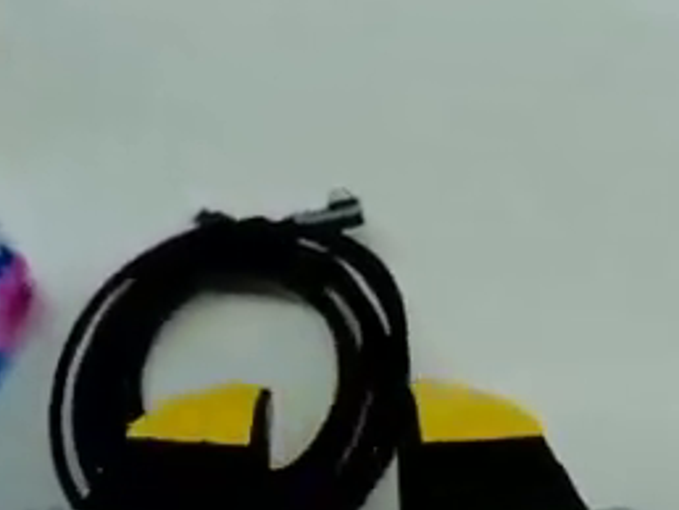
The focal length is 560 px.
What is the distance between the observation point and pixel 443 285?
18.3 cm

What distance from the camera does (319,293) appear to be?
17.2 cm

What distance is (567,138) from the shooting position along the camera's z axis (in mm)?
211

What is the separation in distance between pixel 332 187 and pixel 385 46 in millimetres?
84

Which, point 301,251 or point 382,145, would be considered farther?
point 382,145

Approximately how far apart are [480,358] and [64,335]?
5.43 inches

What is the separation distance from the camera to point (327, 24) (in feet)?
0.83

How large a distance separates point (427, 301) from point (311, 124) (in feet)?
0.29

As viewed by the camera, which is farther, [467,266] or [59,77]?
[59,77]

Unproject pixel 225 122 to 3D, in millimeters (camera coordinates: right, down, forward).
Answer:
(-48, -55, 224)

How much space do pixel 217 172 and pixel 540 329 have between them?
5.18 inches

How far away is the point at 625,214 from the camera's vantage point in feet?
0.63

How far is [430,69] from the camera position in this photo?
0.23 meters

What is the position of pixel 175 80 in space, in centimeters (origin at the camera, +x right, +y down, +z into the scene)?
(-7.6, -7.9, 23.9)

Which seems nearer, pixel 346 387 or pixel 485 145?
pixel 346 387

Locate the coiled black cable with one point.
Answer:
(232, 324)

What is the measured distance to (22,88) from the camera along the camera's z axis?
0.24 meters

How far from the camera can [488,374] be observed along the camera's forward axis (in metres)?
0.17
